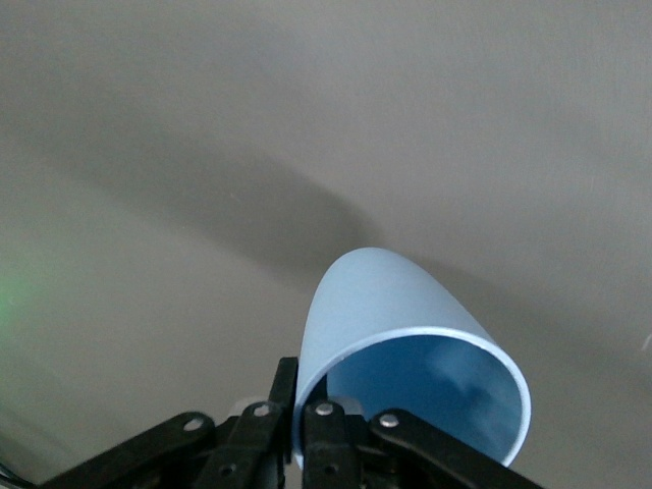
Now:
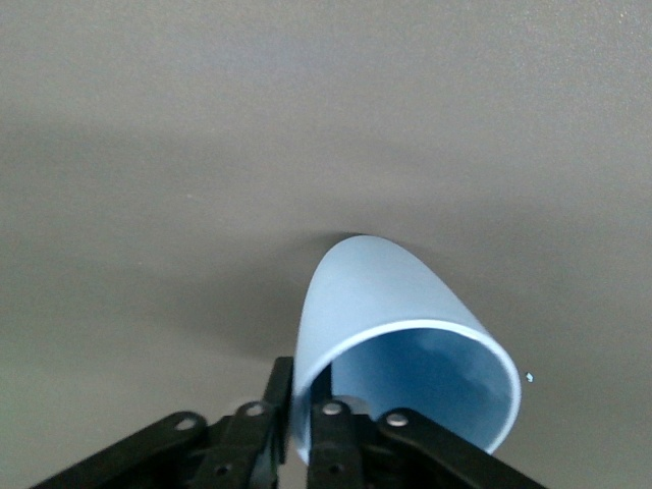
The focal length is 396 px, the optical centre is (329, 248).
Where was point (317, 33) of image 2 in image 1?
[355, 112]
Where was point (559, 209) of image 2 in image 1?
[507, 298]
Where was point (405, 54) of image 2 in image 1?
[418, 148]
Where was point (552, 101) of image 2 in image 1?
[523, 217]
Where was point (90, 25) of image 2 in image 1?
[193, 58]
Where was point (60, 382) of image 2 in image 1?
[105, 292]
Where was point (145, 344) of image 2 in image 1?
[171, 287]
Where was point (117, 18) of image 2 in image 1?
[214, 59]
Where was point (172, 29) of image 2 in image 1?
[250, 77]
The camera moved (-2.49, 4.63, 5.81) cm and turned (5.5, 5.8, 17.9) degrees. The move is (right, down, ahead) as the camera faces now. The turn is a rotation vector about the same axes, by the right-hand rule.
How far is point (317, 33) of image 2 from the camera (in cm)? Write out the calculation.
In image 1: (355, 112)
Lens distortion: small
With the camera's turn undone = (355, 112) rotated by (-5.5, -5.8, -17.9) degrees = (279, 157)
Shift in y = 157 - 33 = 124 px
Pixels from centre = 157 - 248 = -91 px
Depth = (focal length × move down - pixels from centre × move ahead) / shift = (396 × 4.63 - (-91) × 5.81) / 124 = (1833.48 - (-528.71)) / 124 = 2362.19 / 124 = 19.0 cm
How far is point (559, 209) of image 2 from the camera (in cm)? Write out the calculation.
In image 1: (507, 298)
Lens distortion: small
With the camera's turn undone = (507, 298) rotated by (-5.5, -5.8, -17.9) degrees = (475, 284)
Shift in x = 475 - 559 = -84 px
Pixels from centre = 475 - 329 = 146 px
Depth = (focal length × move right - pixels from centre × move ahead) / shift = (396 × (-2.49) - 146 × 5.81) / (-84) = (-986.04 - 848.26) / (-84) = -1834.3 / (-84) = 21.8 cm
